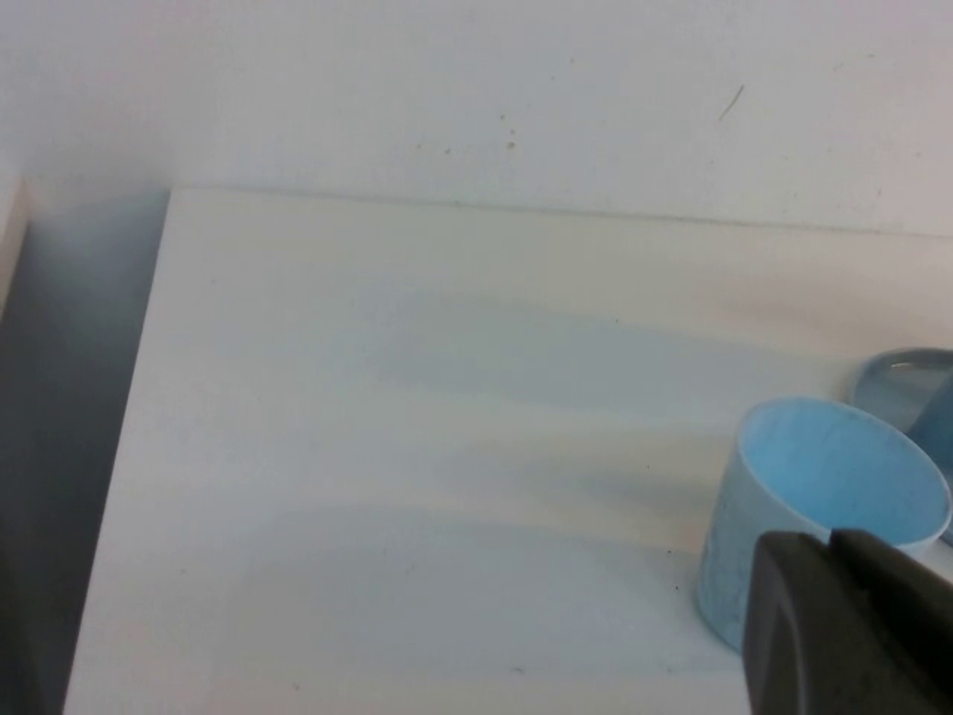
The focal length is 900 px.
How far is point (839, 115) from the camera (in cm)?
59.4
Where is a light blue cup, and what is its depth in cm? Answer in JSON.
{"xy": [812, 501], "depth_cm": 36.0}
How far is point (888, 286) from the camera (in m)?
0.631
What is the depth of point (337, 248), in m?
0.542
